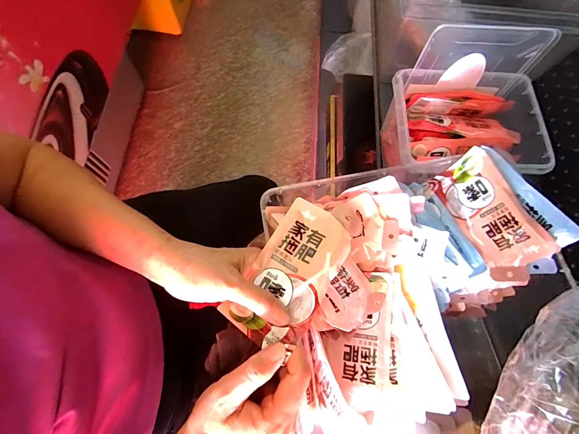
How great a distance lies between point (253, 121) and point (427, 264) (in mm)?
952

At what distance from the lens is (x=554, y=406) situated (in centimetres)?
20.6

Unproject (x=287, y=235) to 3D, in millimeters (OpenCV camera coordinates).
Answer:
(-2, 17, 289)

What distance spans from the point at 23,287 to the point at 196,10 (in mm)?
1496

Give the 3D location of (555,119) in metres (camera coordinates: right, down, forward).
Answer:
(0.471, -0.172, 0.536)

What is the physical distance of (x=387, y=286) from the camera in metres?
0.344

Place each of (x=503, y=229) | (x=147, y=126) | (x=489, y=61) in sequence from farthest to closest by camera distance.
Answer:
(x=147, y=126), (x=489, y=61), (x=503, y=229)

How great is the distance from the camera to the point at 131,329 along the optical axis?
0.305m

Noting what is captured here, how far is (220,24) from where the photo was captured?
132.3 cm

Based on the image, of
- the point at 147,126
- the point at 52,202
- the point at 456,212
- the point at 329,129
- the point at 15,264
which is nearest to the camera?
the point at 15,264

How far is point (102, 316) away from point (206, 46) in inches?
50.47

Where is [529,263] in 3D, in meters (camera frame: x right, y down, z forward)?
(0.264, 0.051, 0.333)

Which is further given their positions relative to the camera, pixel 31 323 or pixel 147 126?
pixel 147 126

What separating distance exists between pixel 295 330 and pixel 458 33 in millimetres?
398

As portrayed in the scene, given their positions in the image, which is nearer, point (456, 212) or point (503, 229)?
point (503, 229)

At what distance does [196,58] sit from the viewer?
1254 mm

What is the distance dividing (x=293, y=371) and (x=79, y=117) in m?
0.756

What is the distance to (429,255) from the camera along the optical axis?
350 mm

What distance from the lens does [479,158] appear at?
348mm

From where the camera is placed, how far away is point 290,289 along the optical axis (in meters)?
0.268

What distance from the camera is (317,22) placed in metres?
1.296

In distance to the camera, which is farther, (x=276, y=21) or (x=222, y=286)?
(x=276, y=21)

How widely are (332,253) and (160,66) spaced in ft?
4.092
